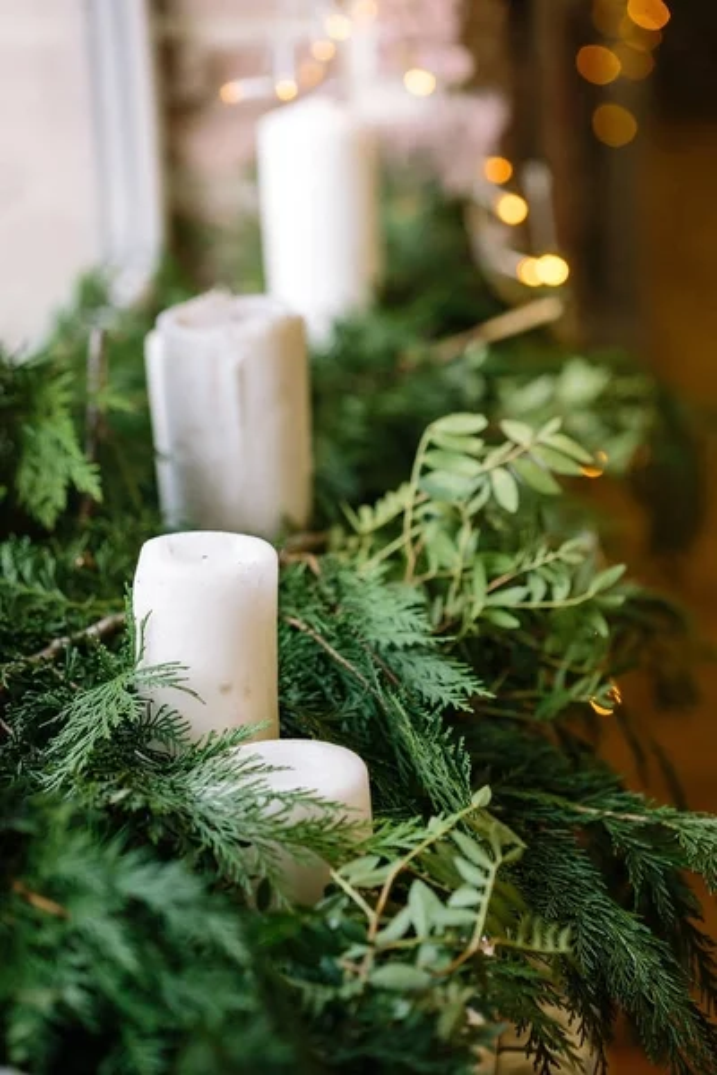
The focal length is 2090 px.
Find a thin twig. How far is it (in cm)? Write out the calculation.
Location: (94, 405)
Edge pixels: (85, 522), (99, 326)
Apparent size = √((99 - 85)² + (522 - 326)²) = 196 px
Real size ≈ 10.6 cm
Distance from the camera = focal length · real size / apparent size = 2090 · 10.6 / 196 = 113.0 cm
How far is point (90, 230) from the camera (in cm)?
161.8
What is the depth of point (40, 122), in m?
1.554
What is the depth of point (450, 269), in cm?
158.7
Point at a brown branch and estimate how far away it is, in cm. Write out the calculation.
Location: (493, 330)
Edge pixels: (400, 366), (561, 303)
Apparent size = √((561 - 400)² + (366 - 303)²) = 173 px
Real size ≈ 12.1 cm
Distance from the camera = focal length · real size / apparent size = 2090 · 12.1 / 173 = 146.2 cm
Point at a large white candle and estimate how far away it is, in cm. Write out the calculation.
Location: (319, 210)
Edge pixels: (310, 97), (327, 337)
Apparent size = √((327 - 310)² + (337 - 97)²) = 241 px
Real size ≈ 16.1 cm
Distance from the camera = focal length · real size / apparent size = 2090 · 16.1 / 241 = 139.6 cm
